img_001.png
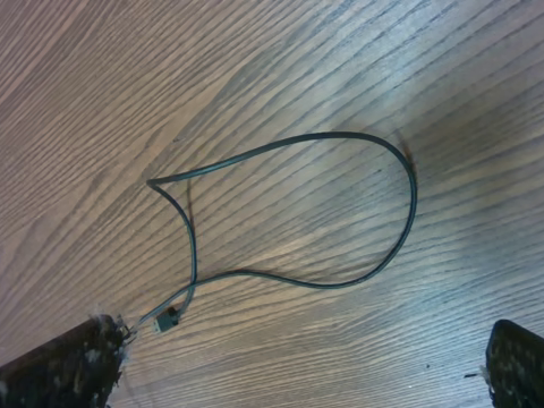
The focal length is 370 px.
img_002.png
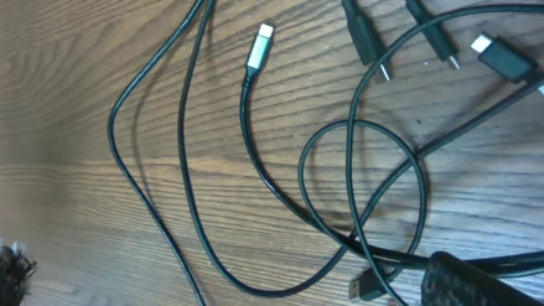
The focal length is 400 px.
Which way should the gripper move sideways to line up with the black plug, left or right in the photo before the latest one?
left

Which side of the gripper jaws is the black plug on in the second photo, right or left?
right

